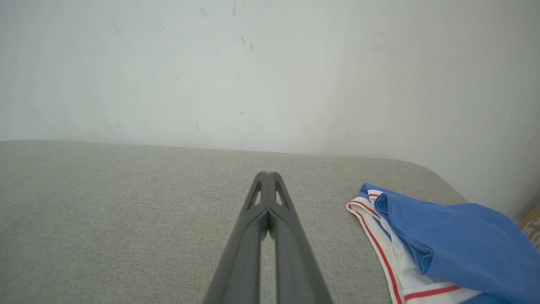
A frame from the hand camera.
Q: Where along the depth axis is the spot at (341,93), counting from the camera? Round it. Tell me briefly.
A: 19 in from the camera.
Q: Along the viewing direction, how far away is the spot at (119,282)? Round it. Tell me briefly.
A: Close to 8 in.
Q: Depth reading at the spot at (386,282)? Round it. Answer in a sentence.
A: I'd estimate 8 in.
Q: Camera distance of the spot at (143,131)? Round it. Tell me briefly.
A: Depth: 23 in.
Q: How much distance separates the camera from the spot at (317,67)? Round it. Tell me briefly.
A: Depth: 18 in.
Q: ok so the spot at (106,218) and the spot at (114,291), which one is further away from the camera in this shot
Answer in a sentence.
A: The spot at (106,218) sits farther back.
